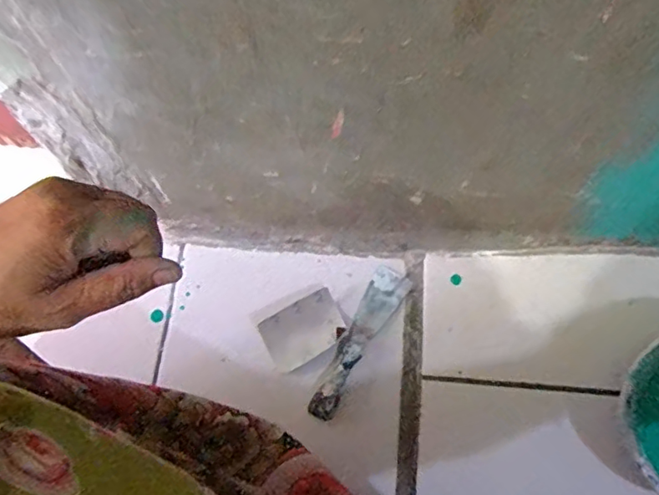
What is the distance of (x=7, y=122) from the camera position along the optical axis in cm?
71.6

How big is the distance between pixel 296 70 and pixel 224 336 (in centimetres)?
38.7

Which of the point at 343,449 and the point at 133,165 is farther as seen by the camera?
the point at 343,449

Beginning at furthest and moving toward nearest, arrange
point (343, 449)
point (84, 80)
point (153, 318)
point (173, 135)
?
point (153, 318) > point (343, 449) > point (173, 135) > point (84, 80)

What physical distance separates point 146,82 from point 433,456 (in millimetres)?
490

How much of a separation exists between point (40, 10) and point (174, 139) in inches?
6.60

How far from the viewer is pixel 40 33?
1.304 feet

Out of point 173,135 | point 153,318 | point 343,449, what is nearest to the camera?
point 173,135

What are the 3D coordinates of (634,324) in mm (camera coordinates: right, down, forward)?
(360, 91, 638)

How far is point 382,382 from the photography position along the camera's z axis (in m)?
0.660

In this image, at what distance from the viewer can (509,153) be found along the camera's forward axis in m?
0.490

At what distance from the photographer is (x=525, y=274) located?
67.4cm

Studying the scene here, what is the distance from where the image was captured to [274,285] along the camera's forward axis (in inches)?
28.20

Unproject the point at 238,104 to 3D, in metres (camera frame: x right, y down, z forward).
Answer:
(-0.077, -0.122, 0.464)

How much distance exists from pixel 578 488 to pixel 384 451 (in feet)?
0.693

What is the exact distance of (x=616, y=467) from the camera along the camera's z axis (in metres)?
0.541

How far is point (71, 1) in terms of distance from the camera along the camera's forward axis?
36.3 centimetres

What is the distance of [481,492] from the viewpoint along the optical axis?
1.968 ft

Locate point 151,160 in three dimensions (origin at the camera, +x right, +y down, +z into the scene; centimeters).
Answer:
(-18.5, -9.0, 56.8)

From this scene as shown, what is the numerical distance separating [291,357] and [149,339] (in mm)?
184

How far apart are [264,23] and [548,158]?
28.0 centimetres

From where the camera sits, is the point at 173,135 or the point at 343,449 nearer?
the point at 173,135
